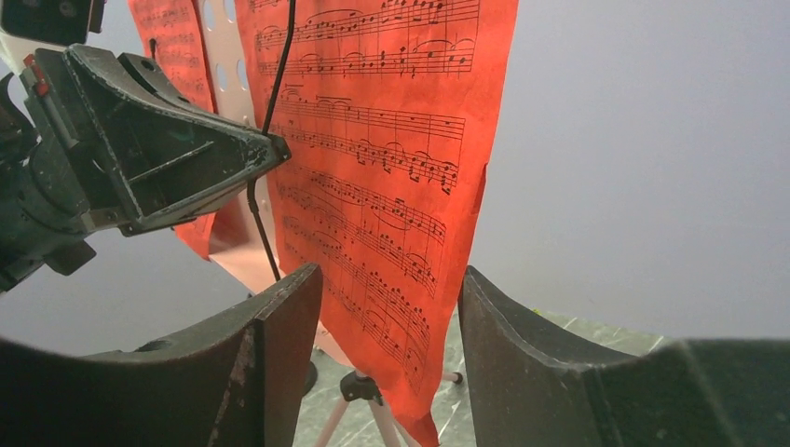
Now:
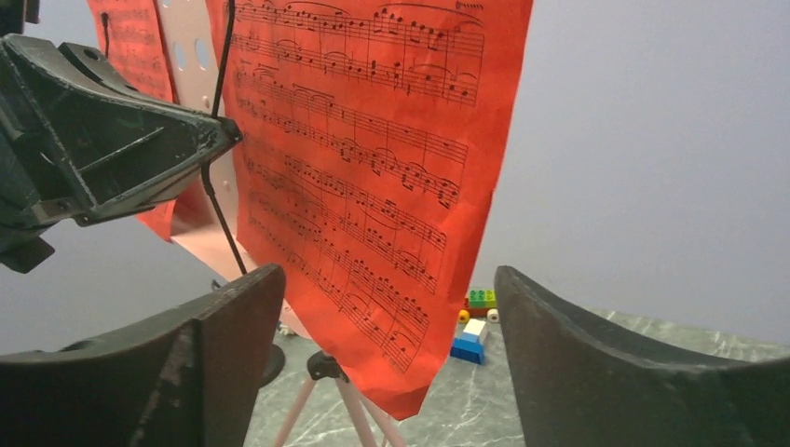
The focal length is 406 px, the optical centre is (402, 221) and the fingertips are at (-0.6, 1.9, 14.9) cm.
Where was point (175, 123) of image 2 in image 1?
[225, 138]
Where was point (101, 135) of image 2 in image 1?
[151, 147]
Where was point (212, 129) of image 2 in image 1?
[262, 146]
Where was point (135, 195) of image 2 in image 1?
[181, 208]
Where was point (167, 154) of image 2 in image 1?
[215, 168]
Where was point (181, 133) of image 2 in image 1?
[230, 149]
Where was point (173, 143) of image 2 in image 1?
[222, 158]
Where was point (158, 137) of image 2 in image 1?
[207, 151]
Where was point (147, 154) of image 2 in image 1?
[195, 167]
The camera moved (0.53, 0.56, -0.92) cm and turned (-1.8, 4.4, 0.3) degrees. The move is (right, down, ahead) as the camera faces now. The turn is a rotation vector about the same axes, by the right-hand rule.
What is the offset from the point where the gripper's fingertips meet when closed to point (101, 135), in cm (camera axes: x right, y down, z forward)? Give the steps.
Same point in image 1: (151, 147)
Lens distortion: small
With the camera's turn undone = (151, 147) rotated by (1.8, -4.4, -0.3) degrees = (103, 131)
Parallax in y = 131 - 135 = -4 px, too small to triangulate
Estimated depth ≈ 21.1 cm
Right of the camera ≈ -15.9 cm
Down from the camera ≈ -4.6 cm
Offset = (right, down, depth) - fingertips = (-15.9, -4.6, 21.1) - (-0.6, 1.9, 14.9) = (-15.3, -6.5, 6.2) cm
Is that point where the fingertips would close? no
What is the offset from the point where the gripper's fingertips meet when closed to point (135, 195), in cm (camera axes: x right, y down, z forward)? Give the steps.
Same point in image 1: (181, 208)
Lens distortion: small
With the camera's turn undone = (181, 208) rotated by (1.8, -4.4, -0.3) degrees = (138, 196)
Parallax in x = 138 - 135 = 3 px, too small to triangulate
Estimated depth ≈ 21.1 cm
Right of the camera = (x - centre x) · depth / focal length = (135 - 402) · 21.1 / 406 = -13.9 cm
Down from the camera = (y - centre y) · depth / focal length = (195 - 221) · 21.1 / 406 = -1.4 cm
Offset = (right, down, depth) - fingertips = (-13.9, -1.4, 21.1) - (-0.6, 1.9, 14.9) = (-13.3, -3.3, 6.2) cm
Is that point where the fingertips would close? no
